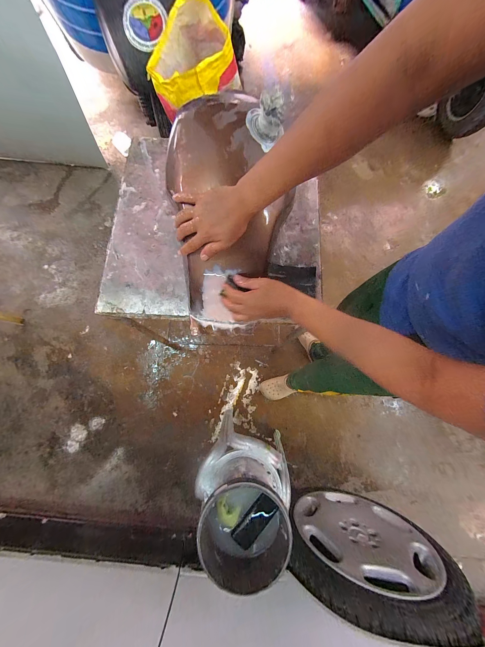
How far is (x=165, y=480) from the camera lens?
1.103 metres

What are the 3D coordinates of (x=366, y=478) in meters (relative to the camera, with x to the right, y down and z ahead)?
(0.622, 0.781, 1.112)

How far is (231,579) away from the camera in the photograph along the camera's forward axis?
1.712 ft

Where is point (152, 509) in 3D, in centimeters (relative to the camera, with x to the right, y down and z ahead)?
(-42.9, 88.3, 105.2)

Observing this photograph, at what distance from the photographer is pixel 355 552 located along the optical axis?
2.420 ft

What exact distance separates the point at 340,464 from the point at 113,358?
52.53 inches

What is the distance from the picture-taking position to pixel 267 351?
4.154 ft

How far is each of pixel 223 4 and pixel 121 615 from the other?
102.13 inches

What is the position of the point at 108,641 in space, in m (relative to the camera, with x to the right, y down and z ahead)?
(-0.300, 0.714, 0.497)

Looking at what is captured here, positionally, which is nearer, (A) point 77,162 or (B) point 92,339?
(B) point 92,339

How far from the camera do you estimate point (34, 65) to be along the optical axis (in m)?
1.002

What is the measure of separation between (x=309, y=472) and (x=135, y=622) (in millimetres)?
823

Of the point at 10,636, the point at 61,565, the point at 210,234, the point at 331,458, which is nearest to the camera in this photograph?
the point at 210,234

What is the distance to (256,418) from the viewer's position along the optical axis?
3.856ft

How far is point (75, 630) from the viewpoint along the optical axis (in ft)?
1.695

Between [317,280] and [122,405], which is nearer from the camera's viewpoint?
[317,280]

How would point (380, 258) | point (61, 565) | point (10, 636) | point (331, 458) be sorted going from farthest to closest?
1. point (380, 258)
2. point (331, 458)
3. point (61, 565)
4. point (10, 636)

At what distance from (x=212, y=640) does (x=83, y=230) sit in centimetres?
182.6

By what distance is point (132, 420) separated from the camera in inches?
45.91

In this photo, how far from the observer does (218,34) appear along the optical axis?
96.0 cm

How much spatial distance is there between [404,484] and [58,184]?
8.703 feet

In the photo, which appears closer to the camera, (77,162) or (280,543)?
(280,543)

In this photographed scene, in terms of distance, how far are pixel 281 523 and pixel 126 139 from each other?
2.208 meters
